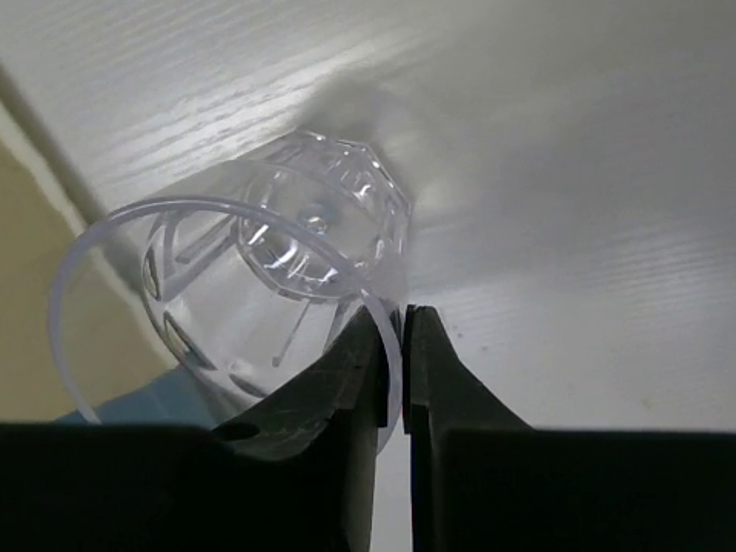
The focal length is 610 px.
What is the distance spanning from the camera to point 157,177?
0.223m

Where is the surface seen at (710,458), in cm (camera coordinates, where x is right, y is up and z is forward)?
(1.9, -1.0, 3.2)

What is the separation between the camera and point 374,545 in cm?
9.2

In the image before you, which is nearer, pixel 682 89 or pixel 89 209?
pixel 682 89

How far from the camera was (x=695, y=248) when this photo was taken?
0.196 meters

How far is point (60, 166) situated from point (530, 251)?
173 millimetres

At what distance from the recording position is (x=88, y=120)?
8.58 inches

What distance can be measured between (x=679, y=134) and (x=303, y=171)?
0.407 feet

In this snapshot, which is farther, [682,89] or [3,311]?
[3,311]

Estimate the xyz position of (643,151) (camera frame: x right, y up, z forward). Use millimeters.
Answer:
(89, 40, 185)

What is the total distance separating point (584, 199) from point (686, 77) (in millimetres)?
48

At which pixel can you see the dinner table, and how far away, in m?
[639,93], 0.177 m

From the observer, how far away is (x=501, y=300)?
21.9 centimetres

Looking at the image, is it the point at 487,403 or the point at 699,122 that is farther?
the point at 699,122

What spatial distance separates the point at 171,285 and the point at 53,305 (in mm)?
61

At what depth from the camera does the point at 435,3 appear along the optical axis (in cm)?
17.8

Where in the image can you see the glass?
(268,274)

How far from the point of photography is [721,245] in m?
0.194

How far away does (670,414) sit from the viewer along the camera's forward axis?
0.747 ft
